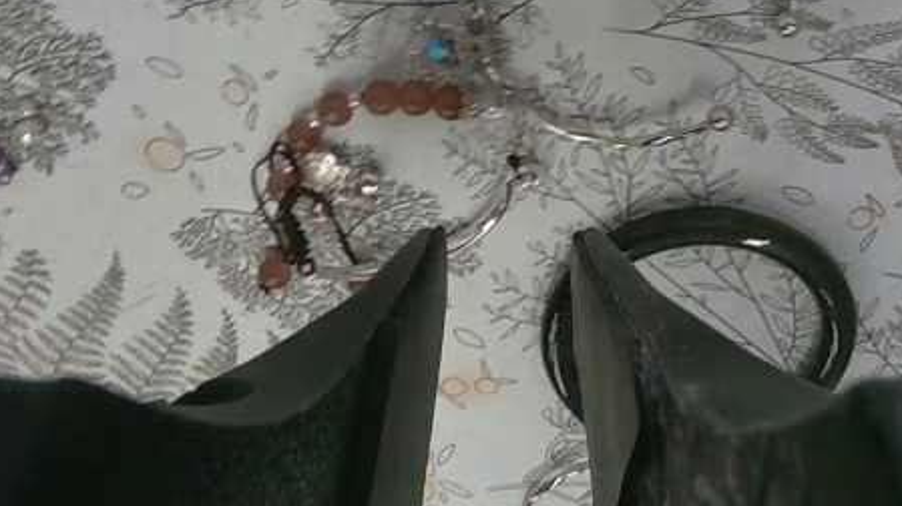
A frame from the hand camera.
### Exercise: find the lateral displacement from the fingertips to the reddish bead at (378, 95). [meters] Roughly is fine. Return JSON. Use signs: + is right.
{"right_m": -0.03}

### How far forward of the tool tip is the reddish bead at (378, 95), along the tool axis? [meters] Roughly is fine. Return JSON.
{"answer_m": 0.04}

